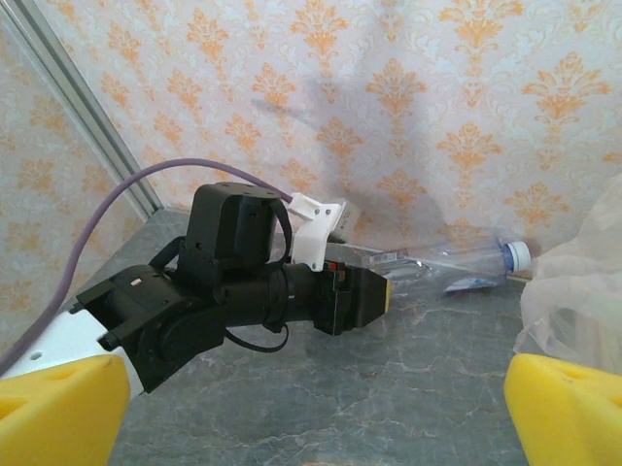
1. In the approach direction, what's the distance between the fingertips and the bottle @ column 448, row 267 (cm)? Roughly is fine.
30 cm.
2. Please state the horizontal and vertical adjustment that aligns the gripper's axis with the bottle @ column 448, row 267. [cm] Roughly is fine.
Right: 15 cm, down: 16 cm.
